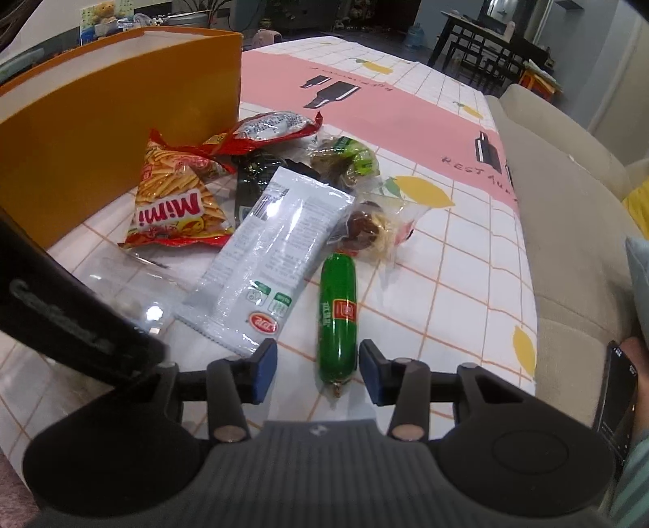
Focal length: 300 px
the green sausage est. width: 21 mm
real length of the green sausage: 87 mm
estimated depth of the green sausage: 168 mm
